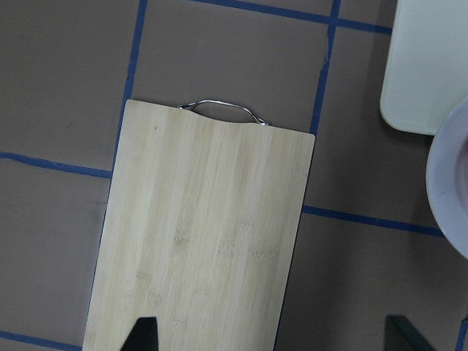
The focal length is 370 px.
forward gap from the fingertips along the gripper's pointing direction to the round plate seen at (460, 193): 289 mm.
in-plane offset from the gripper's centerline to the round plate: Right: 249 mm, up: 25 mm.
